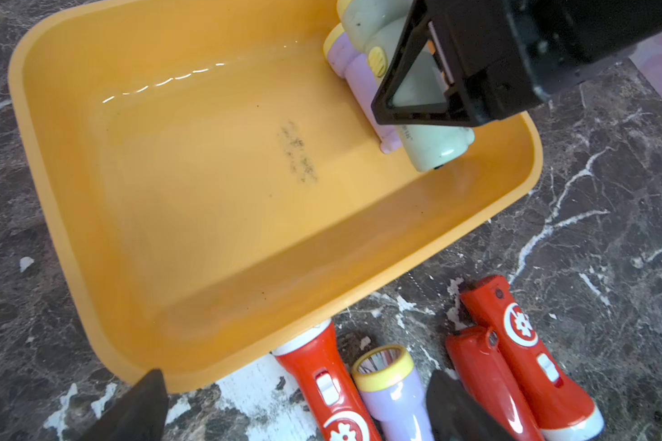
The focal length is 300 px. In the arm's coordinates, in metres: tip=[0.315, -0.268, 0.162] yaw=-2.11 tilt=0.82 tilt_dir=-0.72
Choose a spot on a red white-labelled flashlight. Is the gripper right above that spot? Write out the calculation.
Red white-labelled flashlight: pixel (310, 357)
Going straight down, the gripper lands at: (271, 357)
Error right in the picture ≈ 0.028 m
Error up in the picture ≈ -0.003 m
Picture right, in the arm's axes = (cos(yaw), sin(yaw)) = (cos(-2.11), sin(-2.11)) = (-0.513, -0.858)
Picture up, in the arm's axes = (-sin(yaw), cos(yaw)) = (0.858, -0.513)
Move = error right * picture right + error up * picture up = 0.028 * (-0.513, -0.858) + (-0.003) * (0.858, -0.513) = (-0.017, -0.022) m
Target = tip + move = (0.315, -0.268) + (-0.017, -0.022) = (0.298, -0.290) m
Length of the move = sqrt((-0.017)^2 + (-0.022)^2) = 0.028 m
Lined up (within 0.02 m)? 0.028 >= 0.02, so no
